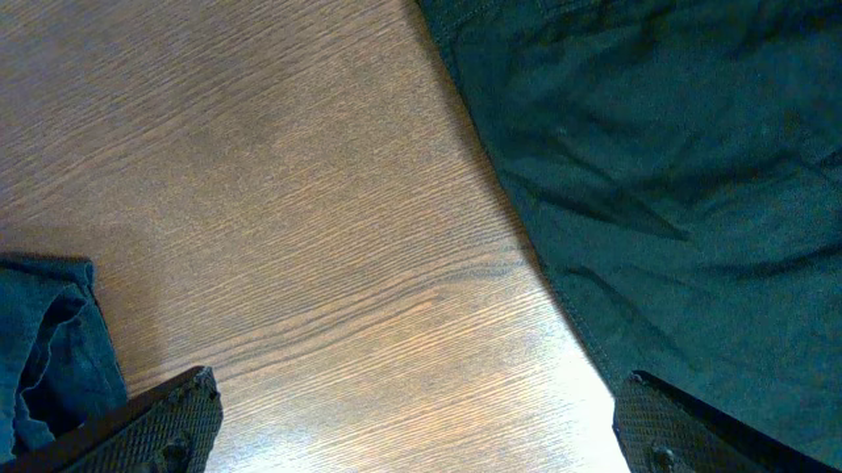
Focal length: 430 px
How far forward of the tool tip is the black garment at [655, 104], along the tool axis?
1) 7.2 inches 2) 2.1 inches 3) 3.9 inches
1

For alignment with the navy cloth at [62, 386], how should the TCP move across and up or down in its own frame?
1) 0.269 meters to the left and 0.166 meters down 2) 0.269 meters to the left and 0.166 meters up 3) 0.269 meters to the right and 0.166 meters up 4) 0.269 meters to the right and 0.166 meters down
1

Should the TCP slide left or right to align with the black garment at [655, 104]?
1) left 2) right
2

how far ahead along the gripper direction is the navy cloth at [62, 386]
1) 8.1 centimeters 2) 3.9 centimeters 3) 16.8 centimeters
3

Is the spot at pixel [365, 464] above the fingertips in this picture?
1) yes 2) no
2

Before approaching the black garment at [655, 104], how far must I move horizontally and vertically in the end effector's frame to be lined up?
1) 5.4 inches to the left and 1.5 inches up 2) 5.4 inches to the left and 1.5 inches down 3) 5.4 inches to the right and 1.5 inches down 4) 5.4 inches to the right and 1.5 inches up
4

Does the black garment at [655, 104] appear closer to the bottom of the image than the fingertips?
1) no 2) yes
1

